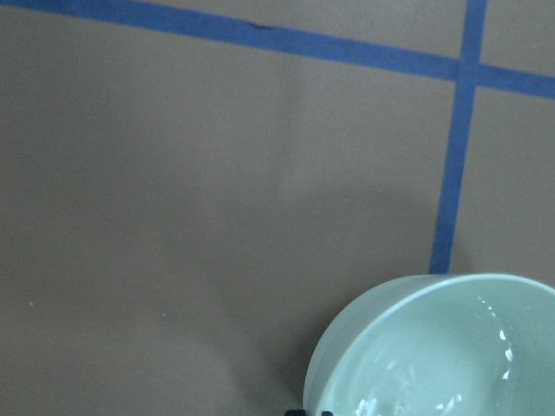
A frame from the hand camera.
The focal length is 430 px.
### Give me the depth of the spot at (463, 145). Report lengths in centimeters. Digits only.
19.4

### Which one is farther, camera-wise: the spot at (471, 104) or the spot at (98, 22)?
spot at (471, 104)

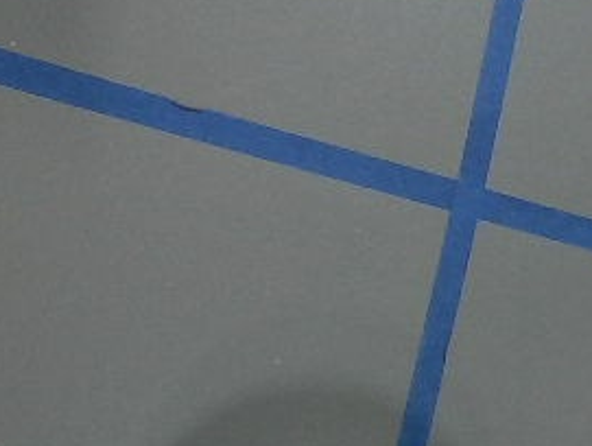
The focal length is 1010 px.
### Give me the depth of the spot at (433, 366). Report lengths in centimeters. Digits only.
32.5

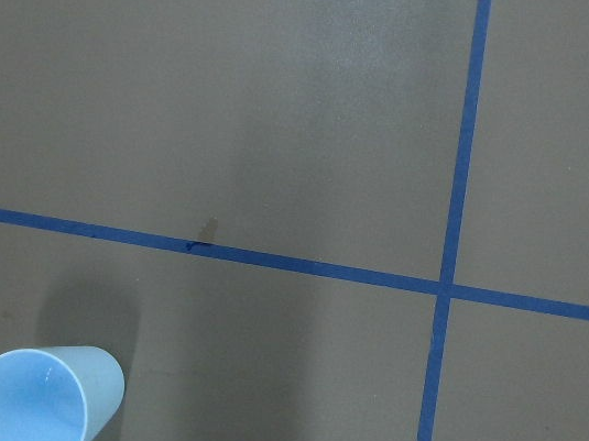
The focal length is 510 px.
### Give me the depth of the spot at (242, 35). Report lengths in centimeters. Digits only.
39.5

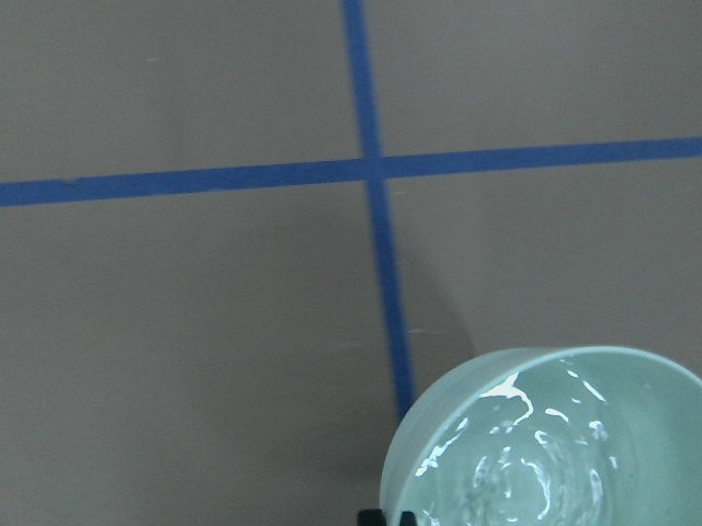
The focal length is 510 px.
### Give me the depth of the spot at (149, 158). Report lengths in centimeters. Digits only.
22.8

